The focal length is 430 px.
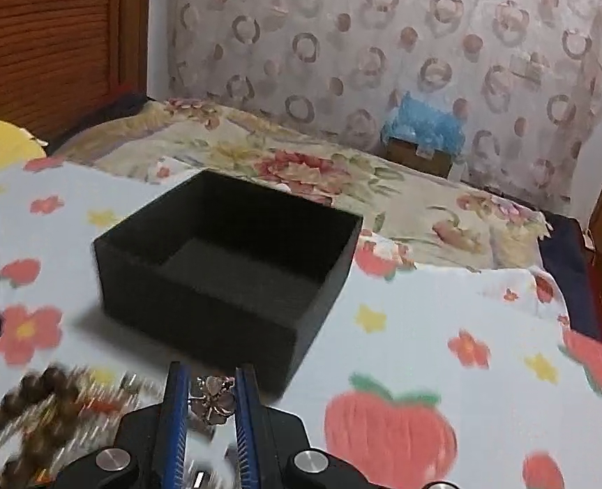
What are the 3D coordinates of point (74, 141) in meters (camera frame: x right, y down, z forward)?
(-0.587, -0.285, 1.007)

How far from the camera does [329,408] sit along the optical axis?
226mm

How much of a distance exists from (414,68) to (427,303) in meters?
1.84

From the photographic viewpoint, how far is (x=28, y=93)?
0.91m

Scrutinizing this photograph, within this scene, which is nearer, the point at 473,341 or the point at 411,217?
the point at 473,341

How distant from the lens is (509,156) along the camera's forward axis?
6.146 ft

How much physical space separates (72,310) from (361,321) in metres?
0.20

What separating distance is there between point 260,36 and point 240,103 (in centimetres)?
38.7

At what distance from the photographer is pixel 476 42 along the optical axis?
5.651ft

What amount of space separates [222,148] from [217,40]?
3.698 ft

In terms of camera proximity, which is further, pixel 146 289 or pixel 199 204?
pixel 199 204

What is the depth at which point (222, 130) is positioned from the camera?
4.377ft

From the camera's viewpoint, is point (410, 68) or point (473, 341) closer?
point (473, 341)

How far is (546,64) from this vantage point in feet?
5.34

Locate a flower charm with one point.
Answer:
(212, 402)

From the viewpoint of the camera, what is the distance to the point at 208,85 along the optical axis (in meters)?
2.19

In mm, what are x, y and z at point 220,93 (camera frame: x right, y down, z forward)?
(-410, -820, 2201)

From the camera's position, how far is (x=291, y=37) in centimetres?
194.7
